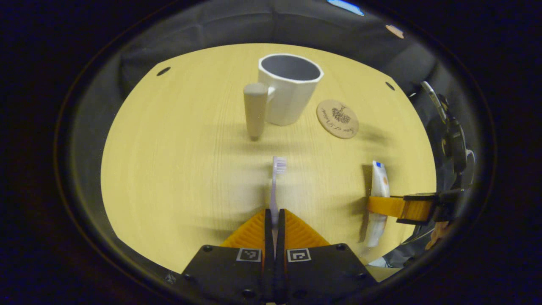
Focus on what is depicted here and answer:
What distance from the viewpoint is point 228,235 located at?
17.5 cm

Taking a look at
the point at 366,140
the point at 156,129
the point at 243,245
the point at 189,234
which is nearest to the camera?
the point at 243,245

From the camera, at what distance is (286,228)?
0.102 metres

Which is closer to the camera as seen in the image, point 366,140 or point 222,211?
point 222,211

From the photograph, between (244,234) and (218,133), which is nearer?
(244,234)

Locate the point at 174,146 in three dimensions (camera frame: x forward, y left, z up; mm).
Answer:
(210, 183, 18)

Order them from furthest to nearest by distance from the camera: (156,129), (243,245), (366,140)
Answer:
(366,140) > (156,129) > (243,245)

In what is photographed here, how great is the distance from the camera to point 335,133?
26.0cm

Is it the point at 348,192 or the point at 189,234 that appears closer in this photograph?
the point at 189,234

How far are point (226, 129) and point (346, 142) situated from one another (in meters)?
0.246

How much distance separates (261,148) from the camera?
23.2cm

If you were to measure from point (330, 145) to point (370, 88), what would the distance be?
1.223 ft

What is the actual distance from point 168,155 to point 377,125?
0.513 m

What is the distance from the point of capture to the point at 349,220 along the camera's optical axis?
20.6 centimetres

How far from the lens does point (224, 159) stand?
21.7 centimetres

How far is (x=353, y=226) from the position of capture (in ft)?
0.661

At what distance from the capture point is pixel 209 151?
0.712 ft

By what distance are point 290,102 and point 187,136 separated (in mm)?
197

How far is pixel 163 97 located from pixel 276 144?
0.338 metres

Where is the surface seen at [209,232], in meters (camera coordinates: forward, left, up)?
(0.172, 0.101, -0.144)

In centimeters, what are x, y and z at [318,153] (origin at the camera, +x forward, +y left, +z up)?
(24.3, -8.9, 0.3)

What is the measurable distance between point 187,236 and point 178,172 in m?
0.132

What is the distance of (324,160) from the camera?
240 millimetres
